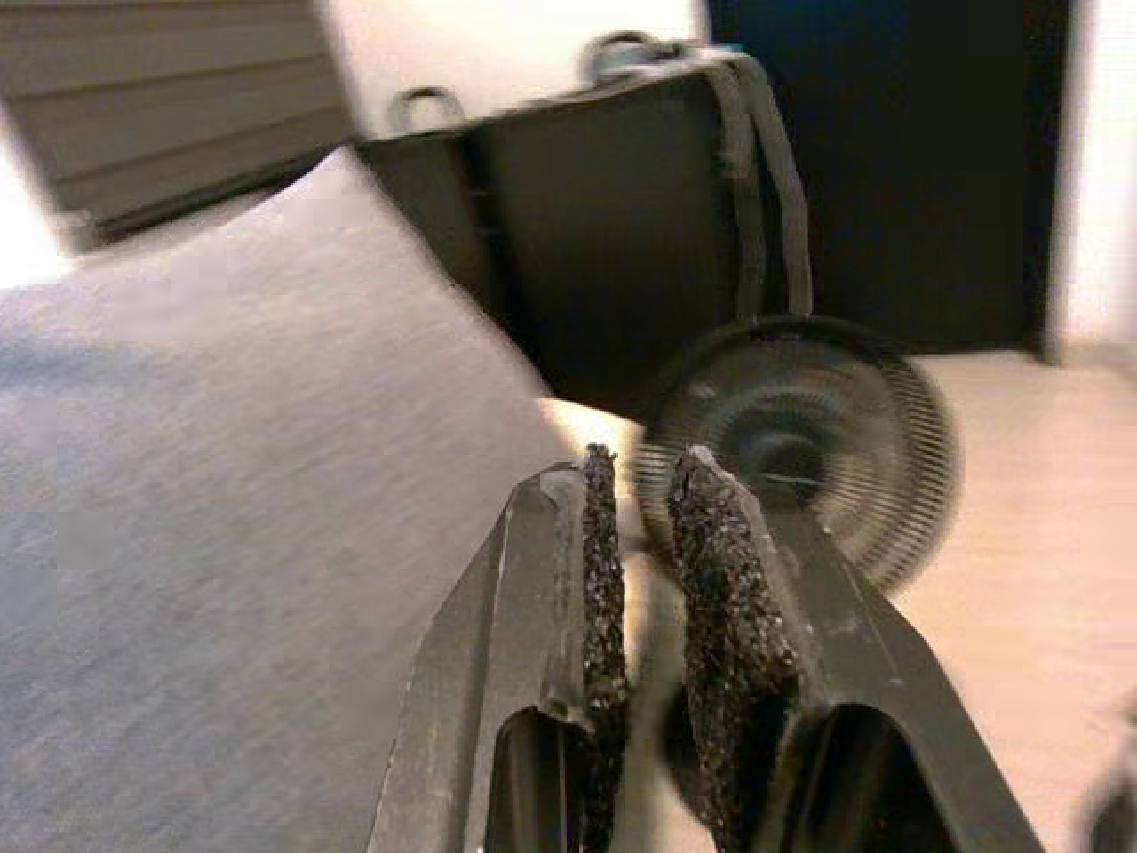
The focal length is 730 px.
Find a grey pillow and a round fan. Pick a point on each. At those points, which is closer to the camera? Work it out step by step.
Grey pillow: at (233, 500), depth ≈ 21.9 cm
Round fan: at (809, 436), depth ≈ 76.2 cm
Compare the depths: 21.9 < 76.2
Closer: grey pillow
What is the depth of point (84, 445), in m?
0.203
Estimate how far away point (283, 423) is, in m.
0.245
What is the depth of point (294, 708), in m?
0.199
